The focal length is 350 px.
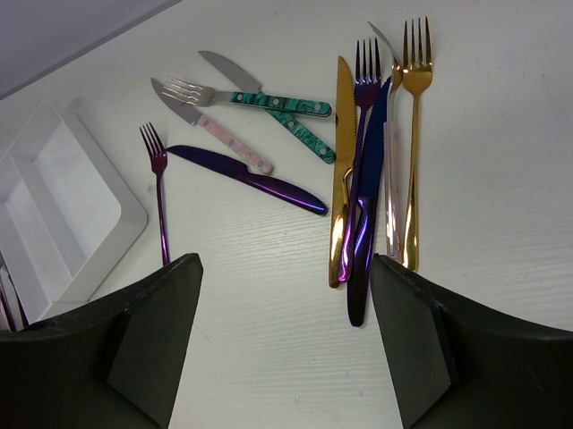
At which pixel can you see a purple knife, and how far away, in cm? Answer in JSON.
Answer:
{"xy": [255, 179], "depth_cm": 34.1}

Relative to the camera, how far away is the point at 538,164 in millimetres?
245

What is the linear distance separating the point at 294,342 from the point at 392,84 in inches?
9.11

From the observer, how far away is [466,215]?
258mm

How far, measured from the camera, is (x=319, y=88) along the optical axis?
13.28 inches

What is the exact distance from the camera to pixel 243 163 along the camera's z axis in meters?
0.35

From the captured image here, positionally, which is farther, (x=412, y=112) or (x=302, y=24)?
(x=302, y=24)

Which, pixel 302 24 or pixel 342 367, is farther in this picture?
pixel 302 24

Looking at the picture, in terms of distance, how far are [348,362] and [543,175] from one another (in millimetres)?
195

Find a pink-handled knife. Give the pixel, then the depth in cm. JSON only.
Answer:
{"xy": [219, 136], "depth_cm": 37.1}

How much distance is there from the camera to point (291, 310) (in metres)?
0.30

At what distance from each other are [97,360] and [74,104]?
0.56 m

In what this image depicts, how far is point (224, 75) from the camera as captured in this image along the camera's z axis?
1.296ft

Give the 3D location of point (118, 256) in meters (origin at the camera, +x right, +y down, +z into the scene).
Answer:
(-0.186, 0.050, 0.397)

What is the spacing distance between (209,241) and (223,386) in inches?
5.29

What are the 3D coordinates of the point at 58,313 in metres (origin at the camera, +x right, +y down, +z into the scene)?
(-0.250, 0.111, 0.388)

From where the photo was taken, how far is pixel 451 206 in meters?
0.26

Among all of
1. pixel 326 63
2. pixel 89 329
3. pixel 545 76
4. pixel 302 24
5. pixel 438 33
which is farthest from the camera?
pixel 302 24

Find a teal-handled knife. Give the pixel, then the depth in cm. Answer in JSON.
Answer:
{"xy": [295, 130], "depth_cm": 33.1}

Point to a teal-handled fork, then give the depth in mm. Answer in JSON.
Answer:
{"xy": [269, 98], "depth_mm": 342}

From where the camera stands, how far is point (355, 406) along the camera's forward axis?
0.860 feet
